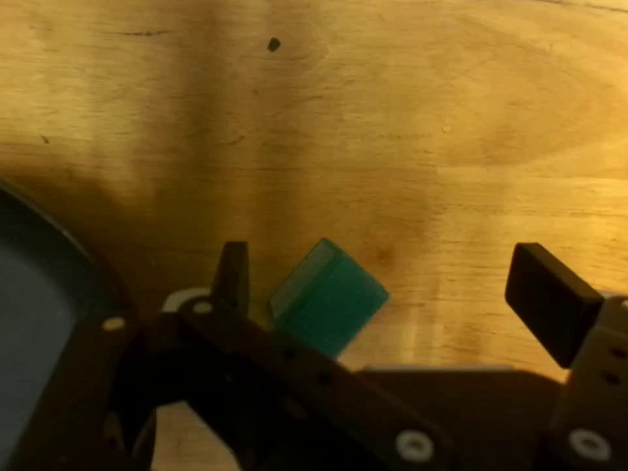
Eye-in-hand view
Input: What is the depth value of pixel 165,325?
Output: Around 11.2cm.
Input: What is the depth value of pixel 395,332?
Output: Around 22.6cm.
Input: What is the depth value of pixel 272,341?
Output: Around 9.3cm.
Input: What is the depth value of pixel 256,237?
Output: Around 21.2cm.
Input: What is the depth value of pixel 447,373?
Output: Around 9.6cm.
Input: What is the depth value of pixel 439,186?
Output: Around 22.1cm.
